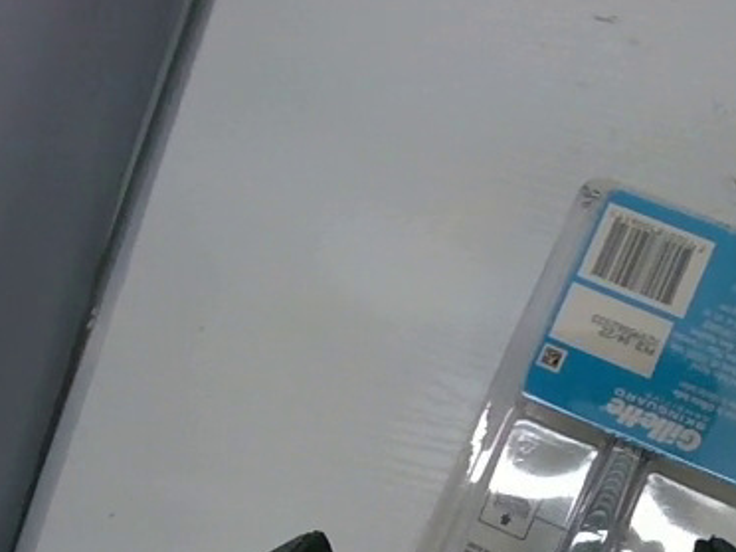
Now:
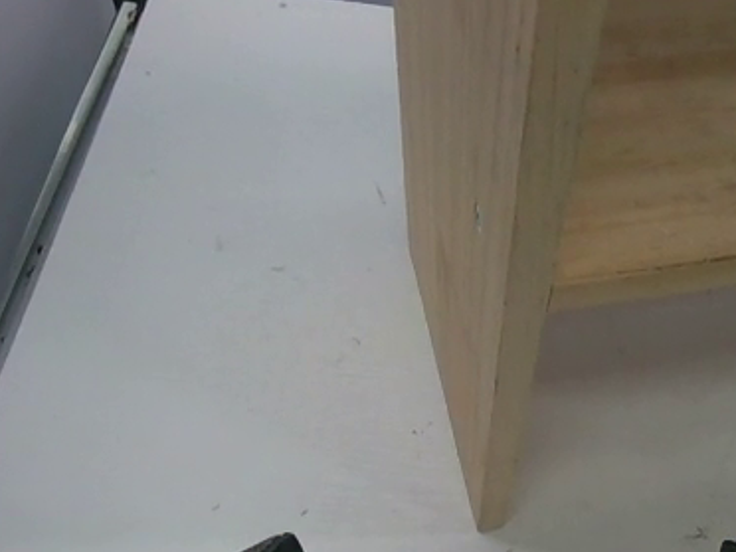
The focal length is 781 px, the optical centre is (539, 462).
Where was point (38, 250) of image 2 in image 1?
out of view
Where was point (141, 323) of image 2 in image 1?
[371, 118]
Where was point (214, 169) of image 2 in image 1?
out of view
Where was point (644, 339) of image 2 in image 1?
out of view
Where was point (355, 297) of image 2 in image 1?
out of view
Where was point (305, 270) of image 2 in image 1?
[655, 36]
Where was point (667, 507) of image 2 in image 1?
out of view
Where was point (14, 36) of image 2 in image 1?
out of view
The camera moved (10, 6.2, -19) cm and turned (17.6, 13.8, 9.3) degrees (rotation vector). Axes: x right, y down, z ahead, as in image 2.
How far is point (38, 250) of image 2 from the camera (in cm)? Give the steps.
Same point in image 1: out of view, so can't triangulate
Estimated depth: about 49.1 cm
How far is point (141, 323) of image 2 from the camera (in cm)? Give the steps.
Same point in image 1: (371, 118)
Lens distortion: small
With the camera's turn undone = (371, 118) rotated by (-17.6, -13.8, -9.3) degrees = (145, 406)
Parallax in y = 406 - 323 = 83 px
Pixels from centre = 406 - 462 = -56 px
Depth = (focal length * move down - pixels from centre * move ahead) / parallax = (781 * 6.2 - (-56) * (-19)) / 83 = (4842.2 - 1064) / 83 = 3778.2 / 83 = 45.5 cm
